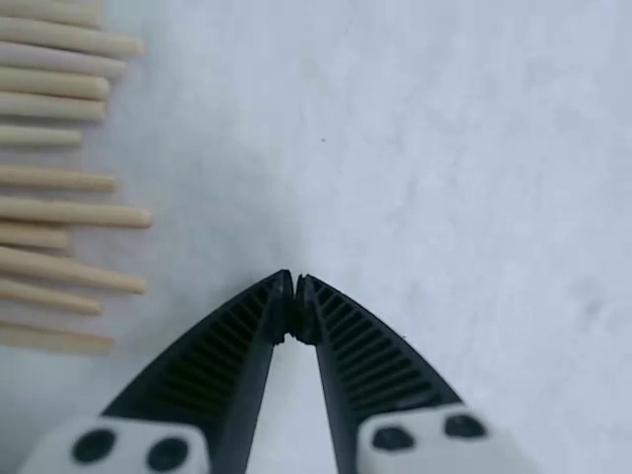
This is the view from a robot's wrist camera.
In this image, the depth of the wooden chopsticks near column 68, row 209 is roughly 12.2 centimeters.
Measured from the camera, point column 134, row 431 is 7.7 centimeters away.
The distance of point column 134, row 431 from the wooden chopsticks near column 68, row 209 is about 7.1 centimeters.
